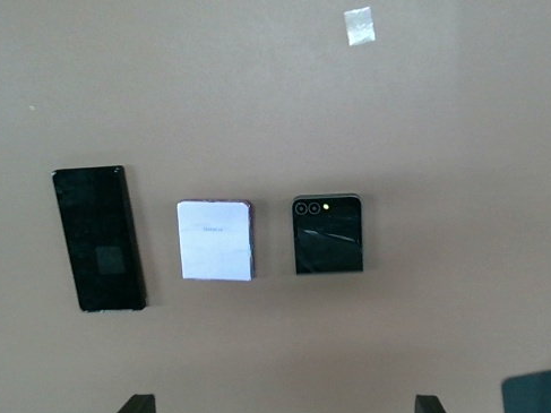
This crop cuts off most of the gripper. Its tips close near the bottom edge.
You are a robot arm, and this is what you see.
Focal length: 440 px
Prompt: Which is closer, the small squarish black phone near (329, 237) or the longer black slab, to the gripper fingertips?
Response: the small squarish black phone

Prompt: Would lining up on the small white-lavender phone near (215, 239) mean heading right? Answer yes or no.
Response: no

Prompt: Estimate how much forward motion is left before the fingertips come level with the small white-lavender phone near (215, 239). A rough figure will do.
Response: ~29 cm

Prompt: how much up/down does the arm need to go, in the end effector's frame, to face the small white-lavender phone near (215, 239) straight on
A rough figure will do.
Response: up 4 cm

